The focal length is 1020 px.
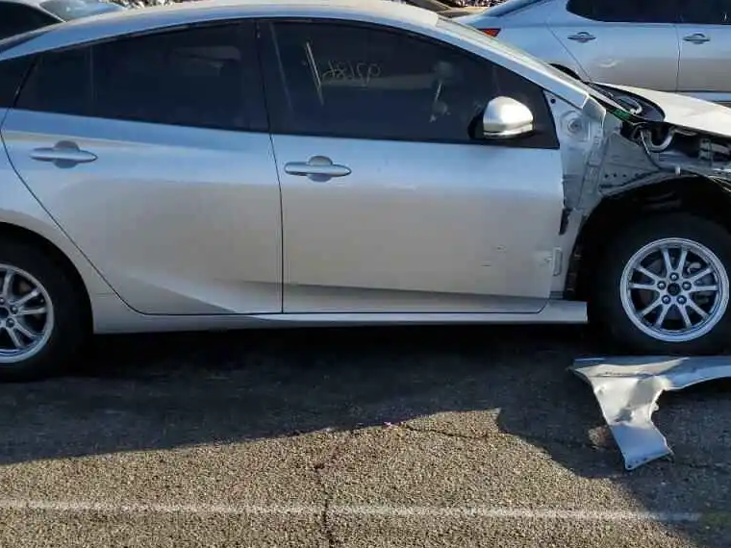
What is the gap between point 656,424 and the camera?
4.18 m

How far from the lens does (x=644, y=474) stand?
12.4 ft

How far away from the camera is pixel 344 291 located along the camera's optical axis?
15.1ft

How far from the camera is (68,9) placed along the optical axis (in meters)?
11.0

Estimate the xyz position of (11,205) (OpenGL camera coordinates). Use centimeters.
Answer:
(-154, 30, -444)

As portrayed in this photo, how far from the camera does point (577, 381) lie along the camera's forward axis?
4588 mm

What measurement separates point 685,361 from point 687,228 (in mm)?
593

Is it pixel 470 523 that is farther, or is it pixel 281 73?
pixel 281 73

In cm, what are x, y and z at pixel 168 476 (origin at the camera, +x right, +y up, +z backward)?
(-74, -76, -389)

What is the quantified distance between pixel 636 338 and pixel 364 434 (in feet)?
4.50

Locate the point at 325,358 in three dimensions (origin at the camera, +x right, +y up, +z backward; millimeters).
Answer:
(-194, -408, -4990)

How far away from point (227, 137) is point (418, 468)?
166 centimetres

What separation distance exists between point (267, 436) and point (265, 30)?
1.81 meters

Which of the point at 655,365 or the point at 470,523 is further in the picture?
the point at 655,365

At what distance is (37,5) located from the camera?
34.5ft

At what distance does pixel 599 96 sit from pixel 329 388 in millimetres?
1854

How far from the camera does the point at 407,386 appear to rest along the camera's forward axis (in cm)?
464

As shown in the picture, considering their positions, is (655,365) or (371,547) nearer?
(371,547)

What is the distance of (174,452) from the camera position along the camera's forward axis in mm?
4076

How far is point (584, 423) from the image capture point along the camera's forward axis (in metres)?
4.20

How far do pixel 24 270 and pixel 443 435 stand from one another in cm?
199
